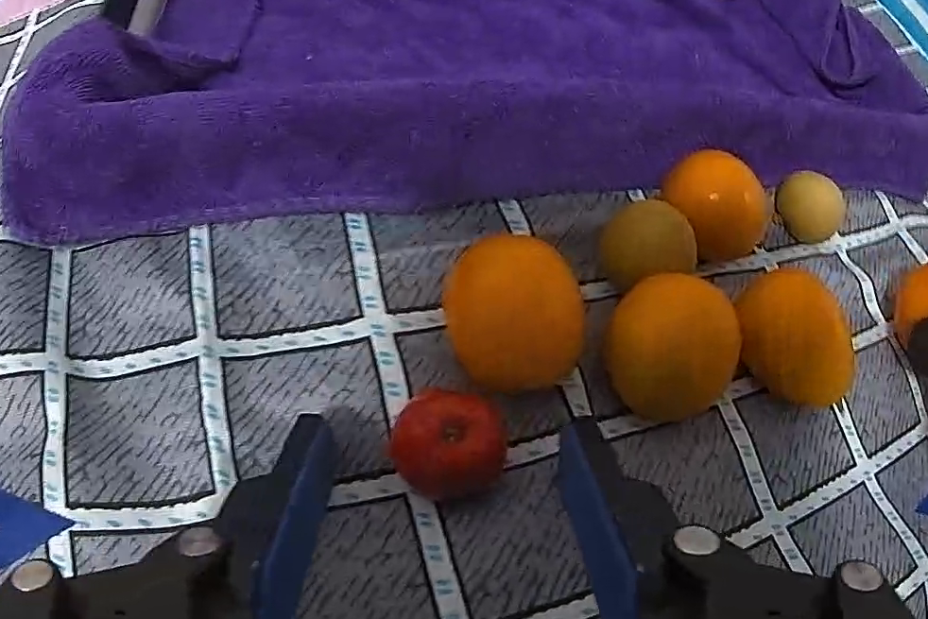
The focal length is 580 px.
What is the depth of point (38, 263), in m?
0.13
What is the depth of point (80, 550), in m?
0.10
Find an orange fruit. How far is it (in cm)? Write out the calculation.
Pixel: (513, 310)
Edge pixels: (504, 233), (524, 391)
Apparent span = sqrt((524 - 504)^2 + (391 - 233)^2) = 159 px
Real span: about 3.5 cm
Distance = focal length * real span / apparent span = 580 * 3.5 / 159 = 12.8 cm
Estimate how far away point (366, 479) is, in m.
0.12
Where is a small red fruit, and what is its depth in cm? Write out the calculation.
Pixel: (449, 442)
Edge pixels: (390, 435), (507, 457)
Apparent span = sqrt((507 - 390)^2 + (457 - 435)^2) = 119 px
Real span: about 2.4 cm
Distance = focal length * real span / apparent span = 580 * 2.4 / 119 = 11.7 cm
